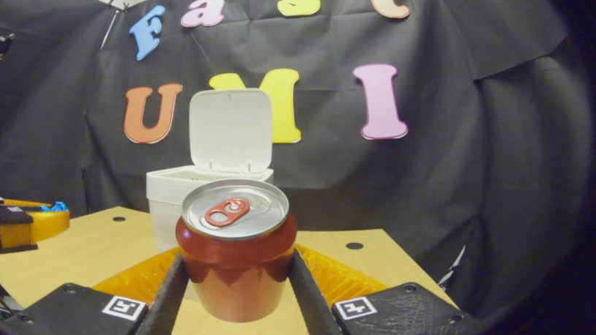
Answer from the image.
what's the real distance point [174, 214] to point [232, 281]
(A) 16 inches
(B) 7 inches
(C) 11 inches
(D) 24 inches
C
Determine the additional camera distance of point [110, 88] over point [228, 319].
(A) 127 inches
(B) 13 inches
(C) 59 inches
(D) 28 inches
D
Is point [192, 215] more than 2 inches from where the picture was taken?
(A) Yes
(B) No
A
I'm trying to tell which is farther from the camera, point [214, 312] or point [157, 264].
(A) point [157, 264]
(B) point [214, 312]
B
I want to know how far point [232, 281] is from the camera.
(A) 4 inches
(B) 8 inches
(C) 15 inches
A
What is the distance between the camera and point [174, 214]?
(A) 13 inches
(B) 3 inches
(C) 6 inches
A
